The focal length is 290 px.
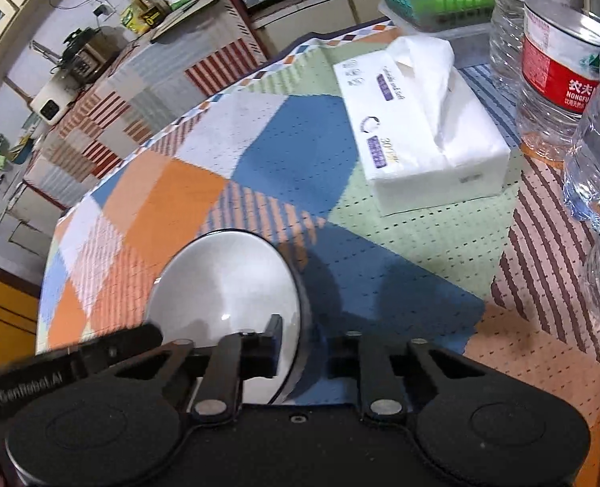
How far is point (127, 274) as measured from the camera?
0.980ft

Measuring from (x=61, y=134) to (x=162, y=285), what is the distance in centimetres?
131.8

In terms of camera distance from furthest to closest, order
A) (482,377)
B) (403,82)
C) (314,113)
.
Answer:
(314,113)
(403,82)
(482,377)

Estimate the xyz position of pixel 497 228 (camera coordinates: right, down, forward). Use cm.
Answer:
(13.1, -1.1, 16.5)

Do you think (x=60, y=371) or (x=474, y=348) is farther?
(x=474, y=348)

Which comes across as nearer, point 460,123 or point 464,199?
point 460,123

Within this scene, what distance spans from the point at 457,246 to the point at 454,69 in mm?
129

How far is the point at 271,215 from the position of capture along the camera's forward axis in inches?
9.63

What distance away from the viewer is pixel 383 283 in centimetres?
18.6

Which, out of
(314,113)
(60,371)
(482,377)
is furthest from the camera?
(314,113)

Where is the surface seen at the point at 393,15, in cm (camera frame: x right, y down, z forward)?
(9.6, -23.3, 22.4)

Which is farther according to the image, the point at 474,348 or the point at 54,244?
the point at 54,244

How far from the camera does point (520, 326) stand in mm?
137

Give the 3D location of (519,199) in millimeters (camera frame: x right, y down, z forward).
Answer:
(155, -33, 166)

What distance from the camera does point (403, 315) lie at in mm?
172

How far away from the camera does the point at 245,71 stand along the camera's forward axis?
981mm

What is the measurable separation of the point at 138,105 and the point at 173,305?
3.744ft

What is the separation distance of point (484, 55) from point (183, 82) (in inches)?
41.90

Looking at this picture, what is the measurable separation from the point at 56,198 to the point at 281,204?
1.63m

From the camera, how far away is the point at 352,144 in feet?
0.78

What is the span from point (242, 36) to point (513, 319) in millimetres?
1105

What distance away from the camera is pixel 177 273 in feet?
0.57

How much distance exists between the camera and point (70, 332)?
0.32 metres
